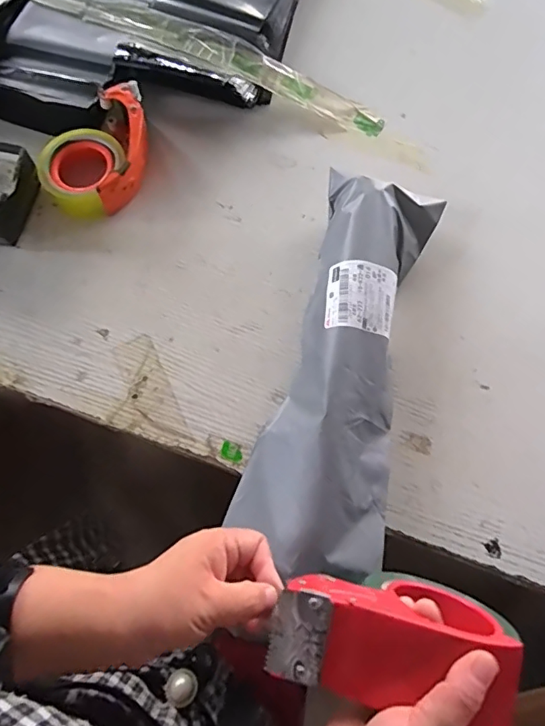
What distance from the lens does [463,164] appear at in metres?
0.618

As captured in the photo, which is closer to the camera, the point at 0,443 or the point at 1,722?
the point at 1,722

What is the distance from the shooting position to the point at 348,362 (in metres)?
0.480

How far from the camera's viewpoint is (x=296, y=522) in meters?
0.457

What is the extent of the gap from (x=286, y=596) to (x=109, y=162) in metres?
0.479

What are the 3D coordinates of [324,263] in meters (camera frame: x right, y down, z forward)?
(0.058, -0.113, 0.547)

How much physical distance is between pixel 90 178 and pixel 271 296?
0.825ft

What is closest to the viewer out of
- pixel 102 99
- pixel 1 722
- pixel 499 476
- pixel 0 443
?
pixel 1 722

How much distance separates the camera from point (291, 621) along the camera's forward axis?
34.8 centimetres

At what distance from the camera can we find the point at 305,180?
0.612m

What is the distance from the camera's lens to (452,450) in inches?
20.73

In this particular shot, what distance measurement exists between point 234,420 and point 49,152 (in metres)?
0.376

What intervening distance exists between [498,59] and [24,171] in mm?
645

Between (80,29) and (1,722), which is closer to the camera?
(1,722)

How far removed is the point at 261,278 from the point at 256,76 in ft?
0.928

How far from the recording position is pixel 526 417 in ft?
1.769

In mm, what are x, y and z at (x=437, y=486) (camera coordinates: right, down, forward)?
(166, 120, 517)

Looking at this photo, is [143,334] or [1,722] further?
[143,334]

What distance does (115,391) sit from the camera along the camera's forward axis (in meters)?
0.542

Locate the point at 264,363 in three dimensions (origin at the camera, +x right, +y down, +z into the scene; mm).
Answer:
(-7, -2, 548)

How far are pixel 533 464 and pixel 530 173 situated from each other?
0.360 metres

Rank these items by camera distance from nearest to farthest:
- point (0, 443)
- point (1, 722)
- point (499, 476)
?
point (1, 722) < point (499, 476) < point (0, 443)

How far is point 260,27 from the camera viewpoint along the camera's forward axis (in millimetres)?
634
